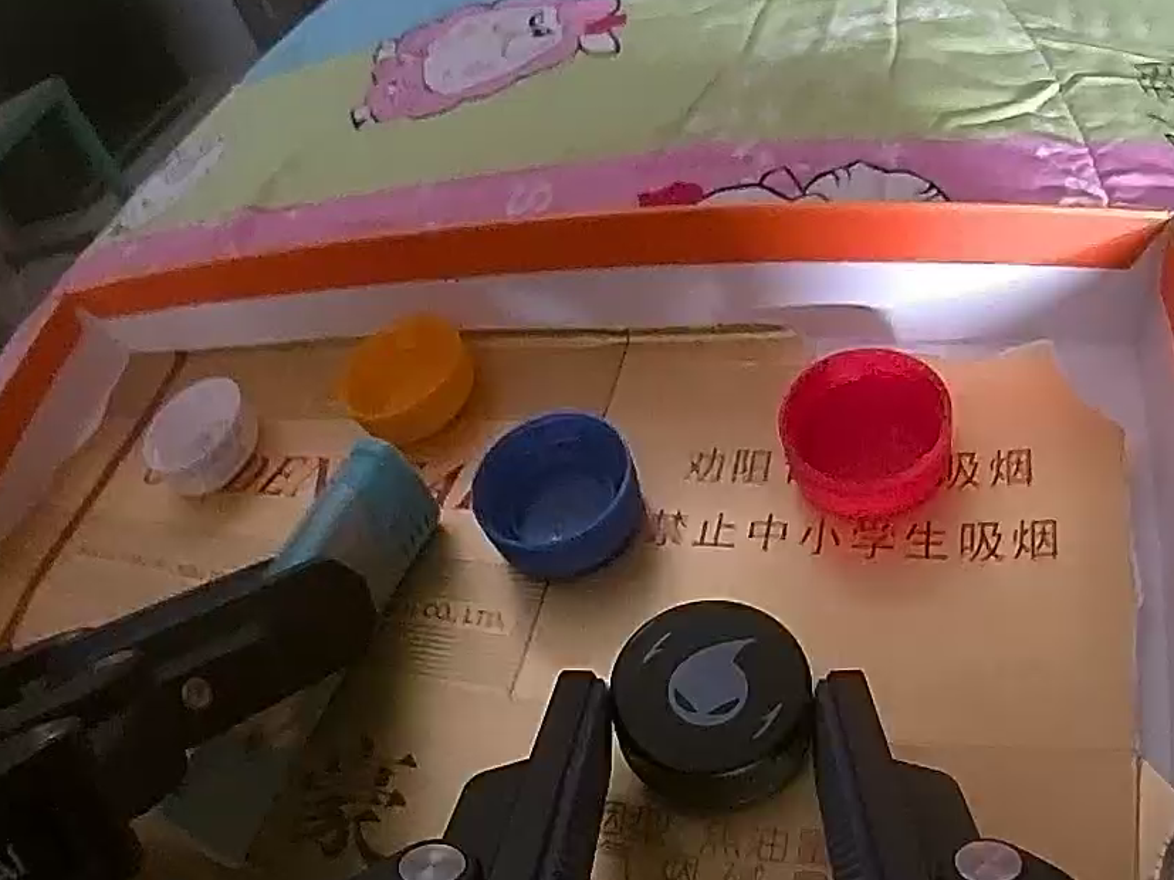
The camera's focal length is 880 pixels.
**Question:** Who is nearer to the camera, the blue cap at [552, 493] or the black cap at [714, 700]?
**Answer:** black cap

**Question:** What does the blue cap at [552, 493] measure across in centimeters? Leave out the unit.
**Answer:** 3.0

